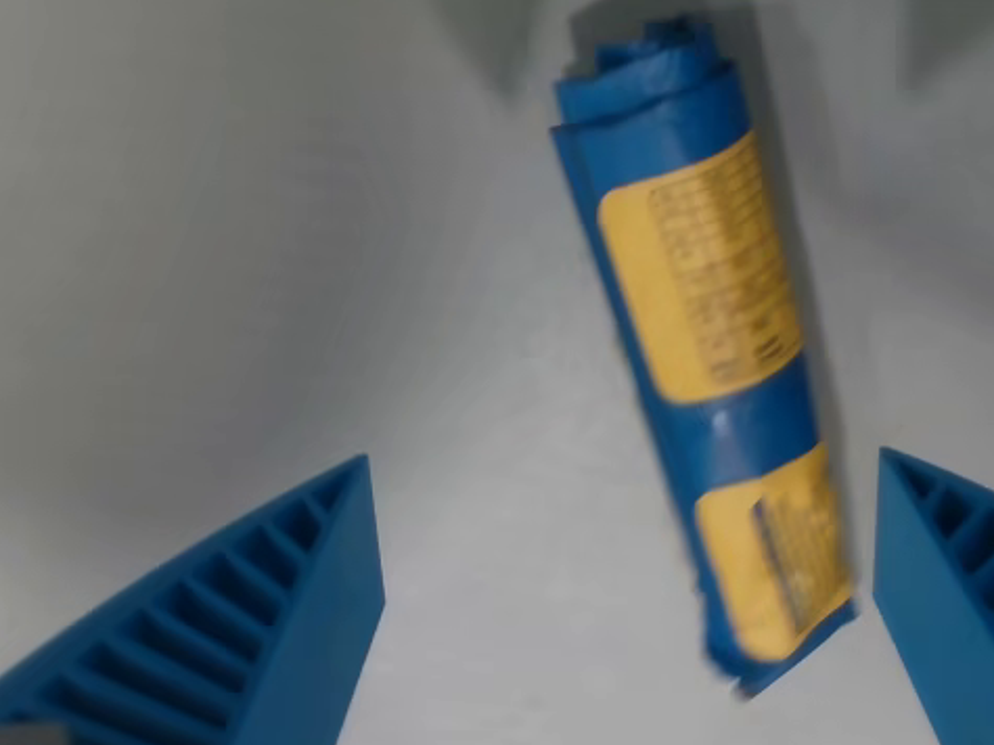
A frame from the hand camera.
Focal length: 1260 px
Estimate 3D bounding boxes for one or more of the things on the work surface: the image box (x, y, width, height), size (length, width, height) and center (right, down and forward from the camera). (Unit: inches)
- blue rolled plastic packet: [552, 19, 302, 674]; [5.7, 1.5, 1.1]; [2.0, 0.0, 11.0] in

